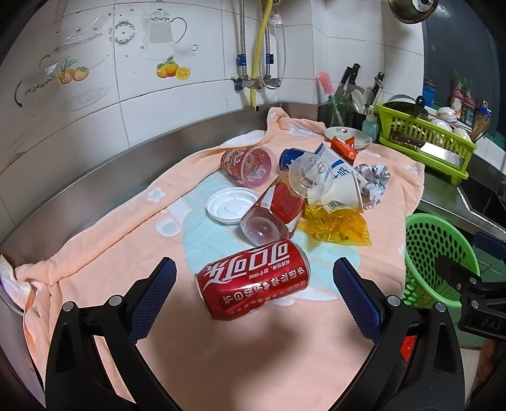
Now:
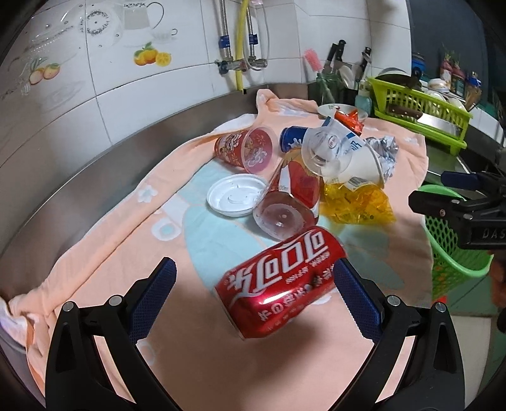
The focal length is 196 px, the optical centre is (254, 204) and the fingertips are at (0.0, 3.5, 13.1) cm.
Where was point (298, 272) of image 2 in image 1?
[260, 271]
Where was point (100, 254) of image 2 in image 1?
[108, 240]
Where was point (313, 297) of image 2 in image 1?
[271, 295]
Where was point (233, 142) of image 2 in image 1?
[236, 158]
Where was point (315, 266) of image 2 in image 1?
[275, 270]
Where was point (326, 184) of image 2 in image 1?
[308, 205]
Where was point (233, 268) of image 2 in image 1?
[213, 262]
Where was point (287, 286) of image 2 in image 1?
[249, 281]
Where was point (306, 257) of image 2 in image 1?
[270, 261]
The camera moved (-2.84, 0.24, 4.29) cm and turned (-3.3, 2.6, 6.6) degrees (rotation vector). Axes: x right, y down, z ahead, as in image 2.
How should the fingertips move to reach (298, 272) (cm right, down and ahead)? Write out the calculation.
Match in image 1: (260, 271)
Lens distortion: small
Corrected for the turn = (260, 271) rotated by (3.3, -2.6, -6.6) degrees = (258, 258)
Parallax in x = 258 − 298 = -40 px
Pixels from centre = 258 − 254 = 4 px
Depth = (focal length × move right − pixels from centre × move ahead) ÷ parallax = (196 × (-2.84) − 4 × 4.29) ÷ (-40) = (-556.64 − 17.16) ÷ (-40) = -573.8 ÷ (-40) = 14.3 cm
Right of the camera ≈ 3.4 cm
Down from the camera ≈ 5.3 cm
Offset = (right, down, depth) − fingertips = (3.4, 5.3, 14.3) − (0.0, 3.5, 13.1) = (3.4, 1.8, 1.2) cm
Between the fingers? no
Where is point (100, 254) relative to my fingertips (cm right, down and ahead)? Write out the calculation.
Match in image 1: (108, 240)
Lens distortion: too large to triangulate
Depth ≈ 22.2 cm
Right of the camera ≈ -23.6 cm
Down from the camera ≈ 7.7 cm
Offset = (right, down, depth) − fingertips = (-23.6, 7.7, 22.2) − (0.0, 3.5, 13.1) = (-23.6, 4.2, 9.1) cm
Between the fingers? no
